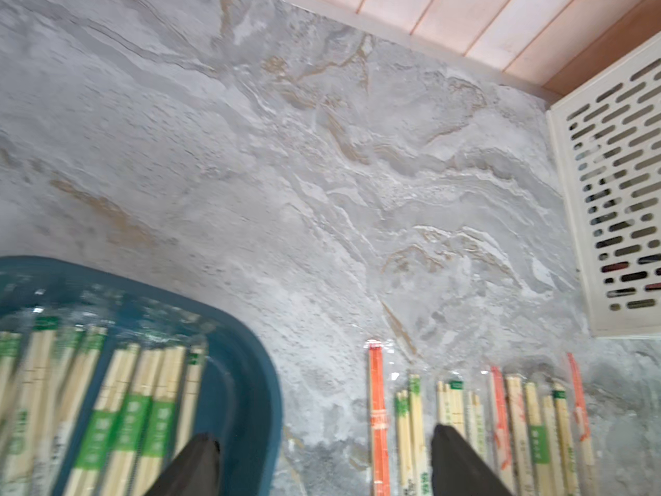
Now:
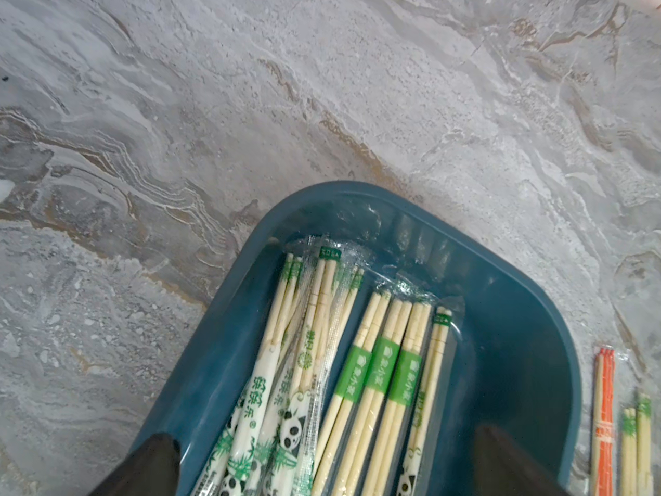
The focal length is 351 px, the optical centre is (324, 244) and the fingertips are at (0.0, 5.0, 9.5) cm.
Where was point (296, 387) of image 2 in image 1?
[8, 478]
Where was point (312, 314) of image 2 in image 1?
[26, 393]
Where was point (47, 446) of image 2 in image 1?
out of view
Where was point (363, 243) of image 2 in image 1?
[91, 303]
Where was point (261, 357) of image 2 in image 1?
out of view
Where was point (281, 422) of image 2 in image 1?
out of view
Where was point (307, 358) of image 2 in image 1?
[20, 442]
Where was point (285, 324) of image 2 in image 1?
[1, 410]
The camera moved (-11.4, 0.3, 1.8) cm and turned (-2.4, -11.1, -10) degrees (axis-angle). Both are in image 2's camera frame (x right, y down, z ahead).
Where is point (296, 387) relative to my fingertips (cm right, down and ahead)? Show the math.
In image 1: (8, 478)
Lens distortion: small
Corrected for the turn = (8, 478) rotated by (2.4, 11.1, 10) degrees = (92, 384)
Disparity in x = 92 − 296 = -204 px
Pixels from centre = 92 − 324 = -232 px
Depth = (focal length × move right − pixels from centre × move ahead) ÷ disparity = (351 × (-11.4) − (-232) × 1.8) ÷ (-204) = (-4001.4 − (-417.6)) ÷ (-204) = -3583.8 ÷ (-204) = 17.6 cm
Right of the camera ≈ -1.4 cm
Down from the camera ≈ 6.7 cm
Offset = (right, down, depth) − fingertips = (-1.4, 6.7, 17.6) − (0.0, 5.0, 9.5) = (-1.4, 1.7, 8.1) cm
Between the fingers? no
